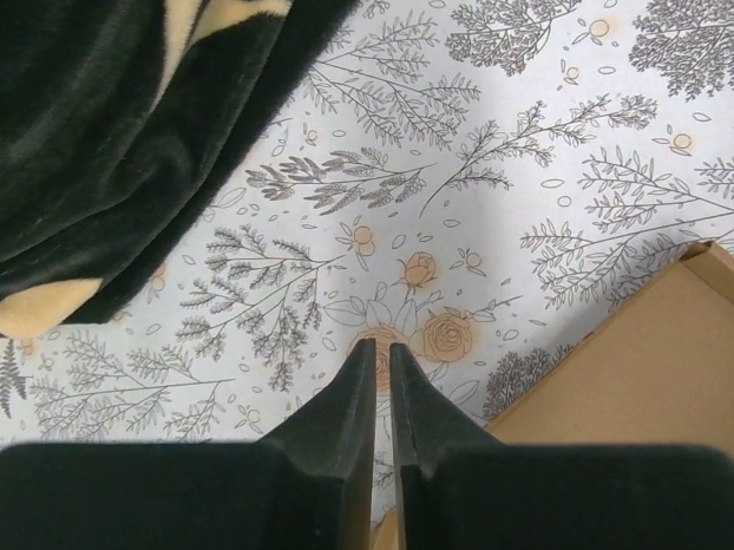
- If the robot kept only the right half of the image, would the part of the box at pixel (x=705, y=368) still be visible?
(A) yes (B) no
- (A)
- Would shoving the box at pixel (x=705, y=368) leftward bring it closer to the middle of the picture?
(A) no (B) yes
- (B)
